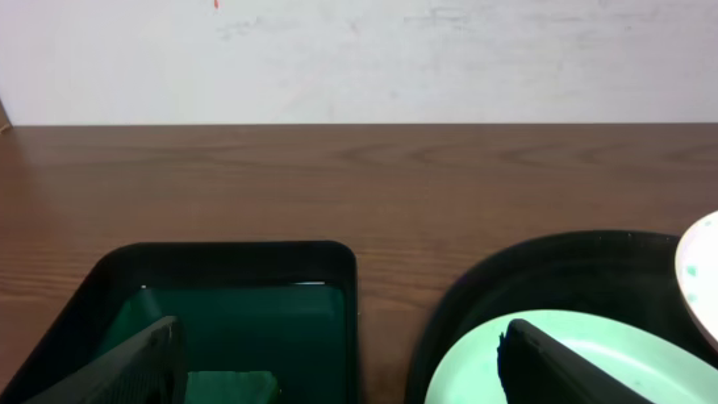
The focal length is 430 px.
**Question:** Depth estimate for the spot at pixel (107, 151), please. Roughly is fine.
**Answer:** 22 inches.

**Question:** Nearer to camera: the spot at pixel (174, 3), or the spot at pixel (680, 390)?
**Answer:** The spot at pixel (680, 390).

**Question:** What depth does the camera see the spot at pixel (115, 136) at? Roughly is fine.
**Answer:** 23 inches.

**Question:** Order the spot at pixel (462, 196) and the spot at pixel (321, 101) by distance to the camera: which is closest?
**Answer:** The spot at pixel (462, 196).

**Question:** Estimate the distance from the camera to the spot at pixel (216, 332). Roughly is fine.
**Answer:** 12 inches.

